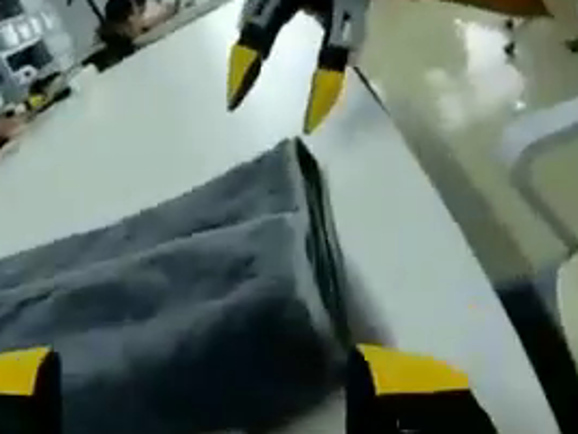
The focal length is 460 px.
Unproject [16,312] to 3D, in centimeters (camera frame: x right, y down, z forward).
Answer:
(-17.2, 6.8, 25.5)

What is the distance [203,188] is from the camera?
30.8 centimetres

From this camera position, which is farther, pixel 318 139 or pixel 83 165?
pixel 83 165

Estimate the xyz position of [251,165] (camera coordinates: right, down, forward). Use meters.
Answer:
(-0.025, -0.034, 0.303)

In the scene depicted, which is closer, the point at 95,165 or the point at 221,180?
the point at 221,180

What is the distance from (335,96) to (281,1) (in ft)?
0.29

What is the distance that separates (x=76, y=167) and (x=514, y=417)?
629 mm

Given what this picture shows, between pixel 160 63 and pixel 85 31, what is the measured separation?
4783 mm

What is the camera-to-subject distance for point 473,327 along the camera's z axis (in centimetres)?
15.9

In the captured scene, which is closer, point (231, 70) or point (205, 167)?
point (231, 70)

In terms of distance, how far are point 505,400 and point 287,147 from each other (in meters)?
0.20

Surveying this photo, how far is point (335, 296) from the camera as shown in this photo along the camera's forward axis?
205mm

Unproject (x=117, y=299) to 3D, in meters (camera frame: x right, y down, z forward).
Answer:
(-0.088, 0.045, 0.225)

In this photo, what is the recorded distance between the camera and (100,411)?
0.17 meters

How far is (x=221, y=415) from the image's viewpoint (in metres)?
0.16

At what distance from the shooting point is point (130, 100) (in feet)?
2.81

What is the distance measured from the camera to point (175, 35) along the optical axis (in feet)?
5.31

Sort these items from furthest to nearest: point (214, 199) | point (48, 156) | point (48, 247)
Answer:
point (48, 156)
point (48, 247)
point (214, 199)

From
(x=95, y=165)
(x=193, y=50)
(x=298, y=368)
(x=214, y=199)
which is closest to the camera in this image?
(x=298, y=368)

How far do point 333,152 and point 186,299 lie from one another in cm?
15.4

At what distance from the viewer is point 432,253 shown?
0.651 ft

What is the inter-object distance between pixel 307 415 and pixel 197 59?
0.87m

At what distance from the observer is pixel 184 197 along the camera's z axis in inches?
12.28
